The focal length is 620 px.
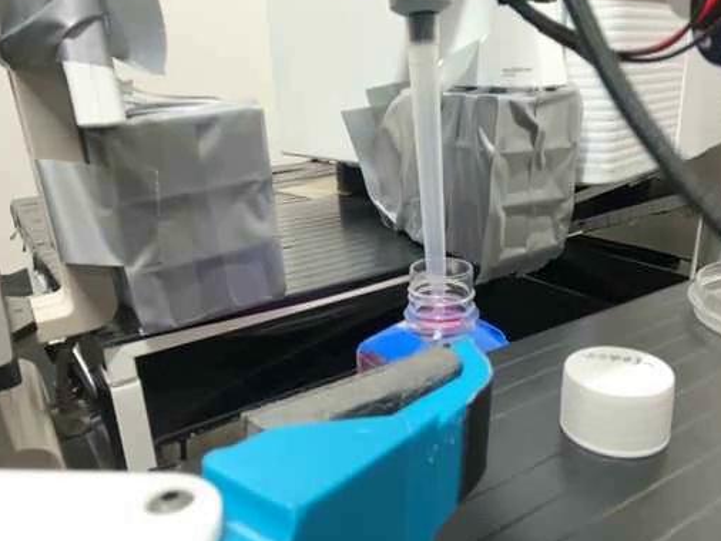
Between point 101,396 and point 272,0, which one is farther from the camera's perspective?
point 272,0

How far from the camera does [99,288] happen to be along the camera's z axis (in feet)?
1.134

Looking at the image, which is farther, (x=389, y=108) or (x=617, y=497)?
(x=389, y=108)

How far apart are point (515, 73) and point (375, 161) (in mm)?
154

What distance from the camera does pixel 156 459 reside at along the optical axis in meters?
0.385

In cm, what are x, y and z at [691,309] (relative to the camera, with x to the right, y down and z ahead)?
(18.6, 2.2, 34.1)

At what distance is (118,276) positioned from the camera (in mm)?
341

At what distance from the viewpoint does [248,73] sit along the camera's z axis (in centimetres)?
104.9

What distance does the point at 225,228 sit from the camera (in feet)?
1.149

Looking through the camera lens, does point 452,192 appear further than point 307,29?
No

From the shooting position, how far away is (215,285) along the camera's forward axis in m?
0.356

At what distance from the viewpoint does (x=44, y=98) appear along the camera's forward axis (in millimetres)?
310

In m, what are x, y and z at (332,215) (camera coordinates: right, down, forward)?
(-0.027, -0.053, 0.604)

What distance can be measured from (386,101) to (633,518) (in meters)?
0.406

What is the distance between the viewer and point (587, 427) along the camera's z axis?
0.225m

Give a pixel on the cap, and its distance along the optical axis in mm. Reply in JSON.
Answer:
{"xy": [619, 399], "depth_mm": 215}

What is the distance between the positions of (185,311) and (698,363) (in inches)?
10.35

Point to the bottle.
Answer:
(433, 338)

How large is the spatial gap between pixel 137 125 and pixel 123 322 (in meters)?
0.111
